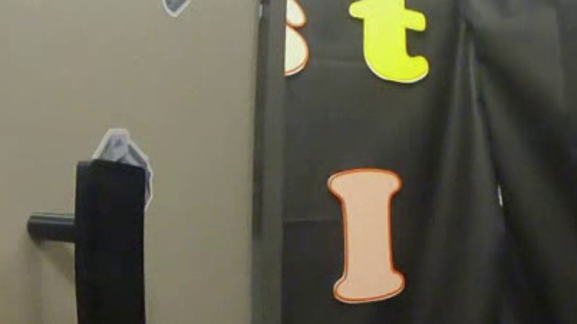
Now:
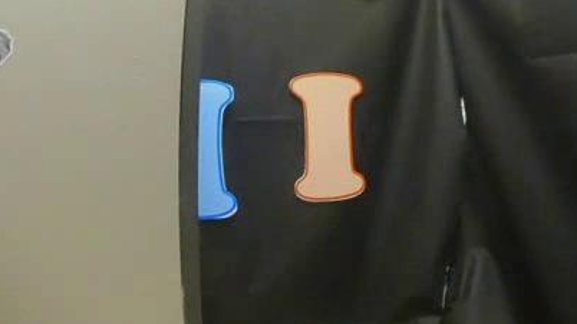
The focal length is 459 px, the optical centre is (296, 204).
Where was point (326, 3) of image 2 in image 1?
[362, 91]
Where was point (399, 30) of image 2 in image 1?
[435, 118]
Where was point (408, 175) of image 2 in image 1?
[445, 273]
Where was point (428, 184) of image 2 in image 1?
[466, 275]
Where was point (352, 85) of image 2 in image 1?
[390, 181]
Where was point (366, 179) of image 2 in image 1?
[405, 279]
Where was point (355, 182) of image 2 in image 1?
[393, 282]
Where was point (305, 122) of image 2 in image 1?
[344, 222]
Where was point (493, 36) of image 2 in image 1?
[532, 123]
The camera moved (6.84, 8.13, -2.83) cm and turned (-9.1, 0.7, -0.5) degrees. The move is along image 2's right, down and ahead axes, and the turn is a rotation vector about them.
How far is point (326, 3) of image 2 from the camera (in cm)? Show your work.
In image 1: (362, 91)
Lens distortion: too large to triangulate
Depth by eye ≈ 96.9 cm
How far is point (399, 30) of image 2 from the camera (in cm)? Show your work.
In image 1: (435, 118)
Lens distortion: too large to triangulate
Depth by eye ≈ 102.0 cm
